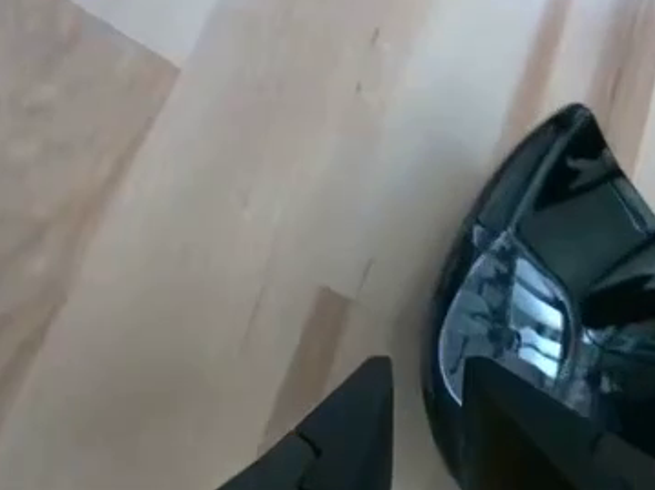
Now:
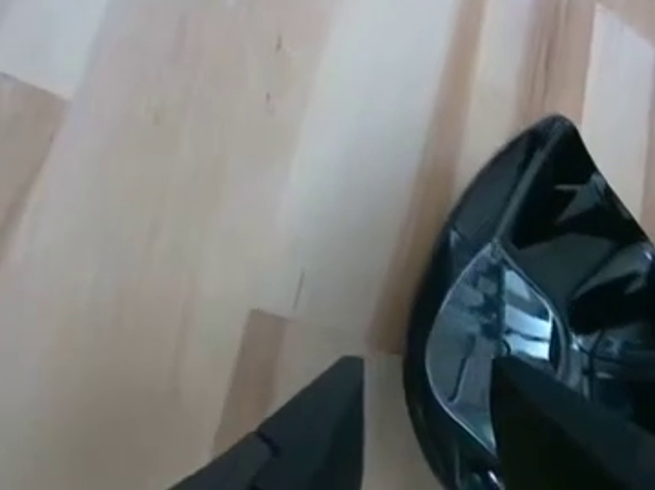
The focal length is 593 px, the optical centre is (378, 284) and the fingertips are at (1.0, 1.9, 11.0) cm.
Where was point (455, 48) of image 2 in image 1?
[533, 57]
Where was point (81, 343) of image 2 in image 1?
[166, 302]
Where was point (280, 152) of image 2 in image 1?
[363, 141]
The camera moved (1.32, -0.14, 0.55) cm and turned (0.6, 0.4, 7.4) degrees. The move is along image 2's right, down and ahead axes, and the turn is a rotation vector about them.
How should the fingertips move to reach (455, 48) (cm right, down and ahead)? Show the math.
Match in image 1: (533, 57)
Lens distortion: small
With the camera's turn undone = (533, 57) rotated by (-0.6, -0.4, -7.4) degrees = (498, 47)
Disparity in x = 498 - 455 = 43 px
Pixels from centre = 498 - 378 = 120 px
Depth = (focal length * move right - pixels from centre * move ahead) / disparity = (593 * 1.32 - 120 * 0.55) / 43 = (782.76 - 66) / 43 = 716.76 / 43 = 16.7 cm
Right of the camera = (x - centre x) * depth / focal length = (455 - 378) * 16.7 / 593 = 2.2 cm
Down from the camera = (y - centre y) * depth / focal length = (48 - 284) * 16.7 / 593 = -6.6 cm
From the fingertips = (right, down, depth) - fingertips = (2.2, -6.6, 16.7) - (1.0, 1.9, 11.0) = (1.2, -8.5, 5.7) cm
If I closed now, would that point be between the fingertips? no
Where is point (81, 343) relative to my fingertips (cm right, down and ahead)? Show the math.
Match in image 1: (166, 302)
Lens distortion: small
With the camera's turn undone = (166, 302) rotated by (-0.6, -0.4, -7.4) degrees = (166, 336)
Disparity in x = 166 - 81 = 85 px
Pixels from centre = 166 - 378 = -212 px
Depth = (focal length * move right - pixels from centre * move ahead) / disparity = (593 * 1.32 - (-212) * 0.55) / 85 = (782.76 - (-116.6)) / 85 = 899.36 / 85 = 10.6 cm
Right of the camera = (x - centre x) * depth / focal length = (81 - 378) * 10.6 / 593 = -5.3 cm
Down from the camera = (y - centre y) * depth / focal length = (343 - 284) * 10.6 / 593 = 1.1 cm
From the fingertips = (right, down, depth) - fingertips = (-5.3, 1.1, 10.6) - (1.0, 1.9, 11.0) = (-6.3, -0.8, -0.4) cm
If I closed now, would that point be between the fingertips? no
